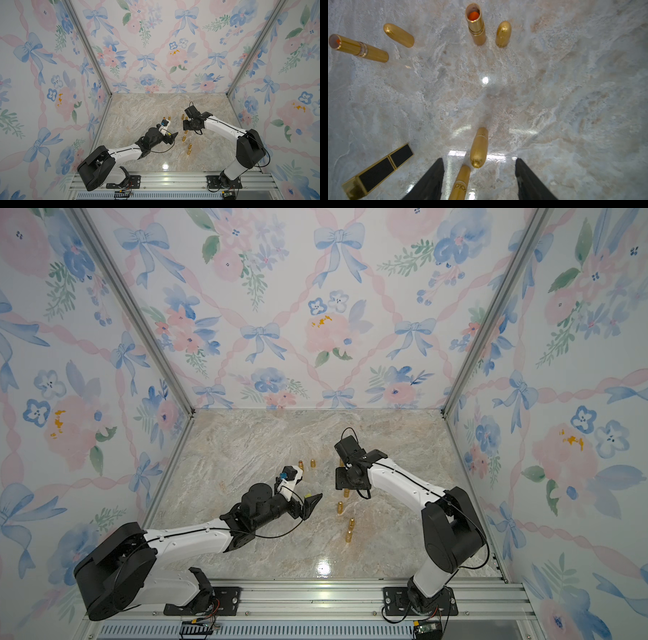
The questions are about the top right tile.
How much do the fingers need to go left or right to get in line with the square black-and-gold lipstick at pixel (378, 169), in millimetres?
128 millimetres to the left.

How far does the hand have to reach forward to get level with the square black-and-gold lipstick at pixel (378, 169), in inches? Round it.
The square black-and-gold lipstick at pixel (378, 169): 1 inch.

